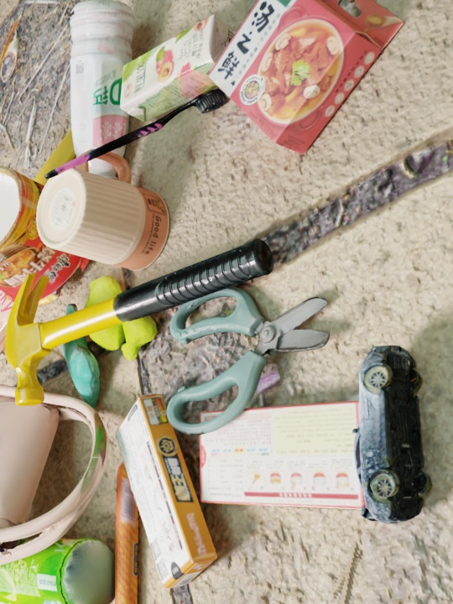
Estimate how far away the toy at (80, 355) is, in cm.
80.0
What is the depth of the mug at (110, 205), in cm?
75.6
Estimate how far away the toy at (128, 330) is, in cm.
77.4
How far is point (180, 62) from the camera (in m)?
0.723
